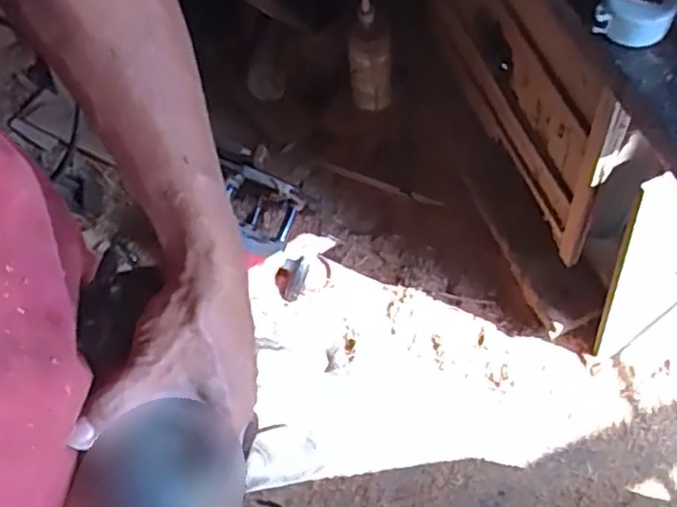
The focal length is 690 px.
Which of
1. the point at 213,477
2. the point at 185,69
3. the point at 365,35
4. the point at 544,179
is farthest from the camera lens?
the point at 365,35

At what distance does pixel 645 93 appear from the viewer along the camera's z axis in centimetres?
56.0

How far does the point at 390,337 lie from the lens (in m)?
1.386

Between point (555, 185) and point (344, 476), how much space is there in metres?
0.653

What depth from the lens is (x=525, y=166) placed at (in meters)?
1.243

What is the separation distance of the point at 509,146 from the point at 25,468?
1.147 meters

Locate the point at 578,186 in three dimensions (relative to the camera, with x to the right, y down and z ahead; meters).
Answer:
(0.356, -0.099, 1.012)

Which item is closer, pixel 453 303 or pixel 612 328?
pixel 612 328

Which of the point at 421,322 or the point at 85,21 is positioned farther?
the point at 421,322

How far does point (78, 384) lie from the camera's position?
353 mm

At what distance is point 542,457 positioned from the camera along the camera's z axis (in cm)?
125.8

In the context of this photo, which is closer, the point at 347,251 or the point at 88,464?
the point at 88,464

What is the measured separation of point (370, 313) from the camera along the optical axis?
4.606 feet

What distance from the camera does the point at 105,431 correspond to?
369 mm

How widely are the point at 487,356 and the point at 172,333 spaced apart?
1.041 meters

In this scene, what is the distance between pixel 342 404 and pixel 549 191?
1.855ft

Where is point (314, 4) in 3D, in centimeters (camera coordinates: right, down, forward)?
(-4.4, -50.3, 146.6)

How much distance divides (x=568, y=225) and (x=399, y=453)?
536 mm

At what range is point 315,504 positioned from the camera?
1.260 meters

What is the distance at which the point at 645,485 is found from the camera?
47.41 inches

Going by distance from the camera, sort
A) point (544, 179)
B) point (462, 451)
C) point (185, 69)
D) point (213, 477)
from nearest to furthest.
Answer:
point (213, 477) → point (185, 69) → point (544, 179) → point (462, 451)

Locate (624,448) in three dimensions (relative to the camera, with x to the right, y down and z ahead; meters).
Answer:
(0.536, 0.366, 1.236)

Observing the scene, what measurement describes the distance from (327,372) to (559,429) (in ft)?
1.528
